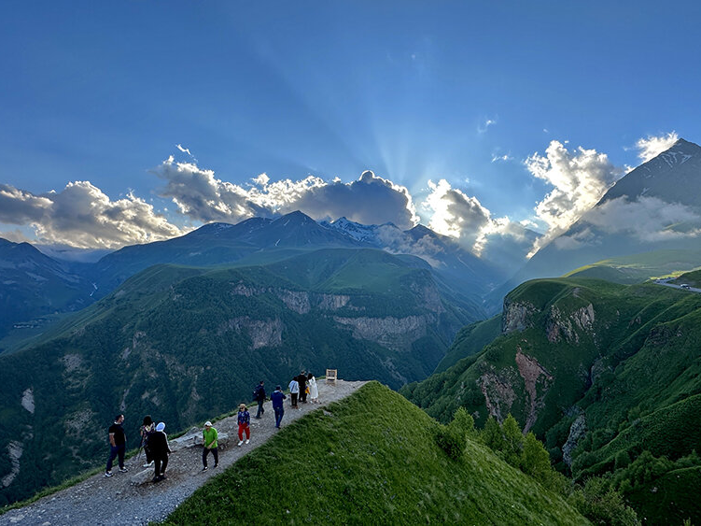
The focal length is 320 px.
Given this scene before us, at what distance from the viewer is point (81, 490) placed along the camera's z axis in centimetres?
2150

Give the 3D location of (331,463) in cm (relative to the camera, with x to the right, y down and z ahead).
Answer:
(-115, 1523, 2424)

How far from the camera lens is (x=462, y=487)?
29523 millimetres

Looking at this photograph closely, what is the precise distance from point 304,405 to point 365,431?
6.67 metres

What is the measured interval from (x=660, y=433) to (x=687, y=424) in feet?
15.7

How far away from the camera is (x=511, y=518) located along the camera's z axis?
28633 mm

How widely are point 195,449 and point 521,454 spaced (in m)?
52.9

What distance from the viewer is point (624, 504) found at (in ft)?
151

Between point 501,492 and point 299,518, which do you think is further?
point 501,492

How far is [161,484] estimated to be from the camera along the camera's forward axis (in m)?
20.7

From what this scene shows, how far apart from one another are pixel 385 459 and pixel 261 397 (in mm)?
12060

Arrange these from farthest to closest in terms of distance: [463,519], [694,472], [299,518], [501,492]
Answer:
[694,472], [501,492], [463,519], [299,518]

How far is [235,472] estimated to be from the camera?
68.6 feet

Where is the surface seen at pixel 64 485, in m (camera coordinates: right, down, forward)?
(-18.71, 15.05, 23.54)

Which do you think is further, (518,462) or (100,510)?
(518,462)

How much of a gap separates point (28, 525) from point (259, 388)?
14558 mm

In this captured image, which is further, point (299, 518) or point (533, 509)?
point (533, 509)

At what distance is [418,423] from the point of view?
37509 millimetres

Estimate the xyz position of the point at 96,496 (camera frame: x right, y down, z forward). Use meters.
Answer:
(-14.57, 13.86, 20.46)

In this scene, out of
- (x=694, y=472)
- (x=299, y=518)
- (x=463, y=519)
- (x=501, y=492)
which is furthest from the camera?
(x=694, y=472)

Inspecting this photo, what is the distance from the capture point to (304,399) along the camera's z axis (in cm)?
3403

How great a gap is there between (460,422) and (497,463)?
24.5 meters

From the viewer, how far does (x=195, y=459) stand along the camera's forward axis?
77.5 ft
